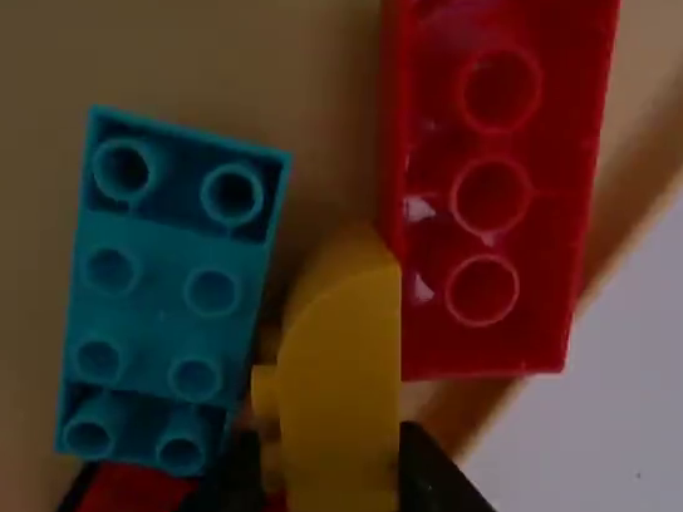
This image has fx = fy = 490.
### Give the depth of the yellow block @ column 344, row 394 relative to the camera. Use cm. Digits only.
7.7

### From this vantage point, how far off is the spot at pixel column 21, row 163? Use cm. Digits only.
9.2

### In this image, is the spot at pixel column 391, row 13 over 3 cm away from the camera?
yes

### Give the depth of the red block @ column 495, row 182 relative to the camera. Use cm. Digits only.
8.1

